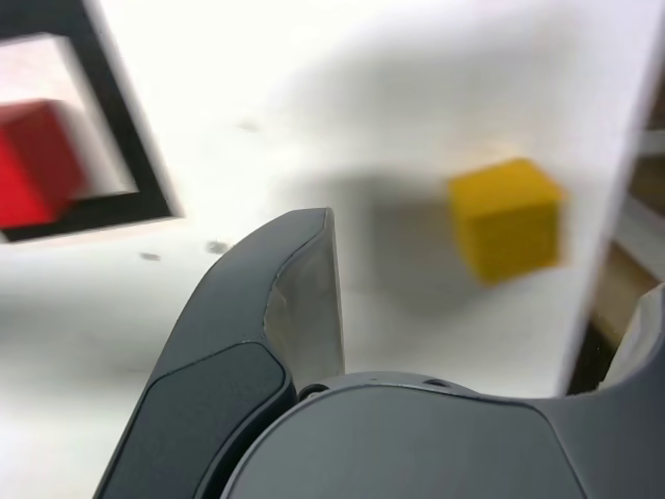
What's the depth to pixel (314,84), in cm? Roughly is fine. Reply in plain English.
The camera is separated from pixel (314,84) by 18 centimeters.
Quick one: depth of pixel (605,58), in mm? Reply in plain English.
The z-distance from the camera to pixel (605,58) is 175 millimeters.
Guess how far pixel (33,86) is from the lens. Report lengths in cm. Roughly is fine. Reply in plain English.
Pixel (33,86) is at a depth of 17 centimeters.
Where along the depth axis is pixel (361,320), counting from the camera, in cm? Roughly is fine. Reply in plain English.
The z-distance from the camera to pixel (361,320) is 26 centimeters.
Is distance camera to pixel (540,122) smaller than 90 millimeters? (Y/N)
N
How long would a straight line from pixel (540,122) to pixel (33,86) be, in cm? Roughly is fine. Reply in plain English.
The segment joining pixel (540,122) and pixel (33,86) has a length of 23 centimeters.
